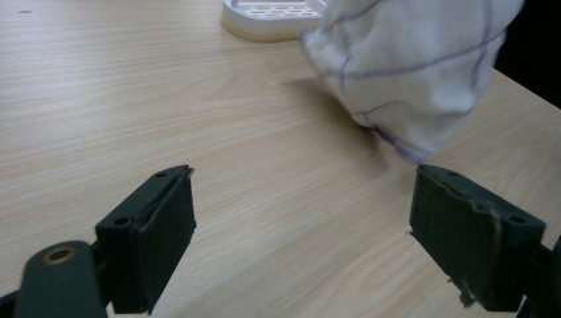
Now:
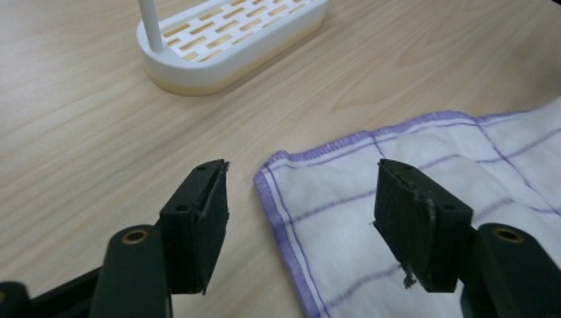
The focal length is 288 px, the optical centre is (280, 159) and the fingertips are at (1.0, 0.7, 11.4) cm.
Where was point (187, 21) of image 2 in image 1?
[249, 7]
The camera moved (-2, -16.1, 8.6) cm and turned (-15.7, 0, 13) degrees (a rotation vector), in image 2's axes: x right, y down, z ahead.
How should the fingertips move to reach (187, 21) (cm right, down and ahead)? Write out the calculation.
Match in image 1: (249, 7)
Lens distortion: small
With the camera's turn undone = (249, 7) rotated by (15.7, 0, -13) degrees = (192, -99)
Disparity in y = -99 − 21 = -120 px
Pixels from centre = -99 − 159 = -258 px
Depth = (focal length × move down − pixels from centre × move ahead) / disparity = (288 × (-16.1) − (-258) × 8.6) / (-120) = (-4636.8 − (-2218.8)) / (-120) = -2418 / (-120) = 20.1 cm
Right of the camera = (x − centre x) × depth / focal length = (187 − 280) × 20.1 / 288 = -6.5 cm
Down from the camera = (y − centre y) × depth / focal length = (21 − 159) × 20.1 / 288 = -9.6 cm
From the fingertips = (right, down, depth) − fingertips = (-6.5, -9.6, 20.1) − (1.0, 0.7, 11.4) = (-7.5, -10.3, 8.7) cm
Would closing now pinch that exact spot? no
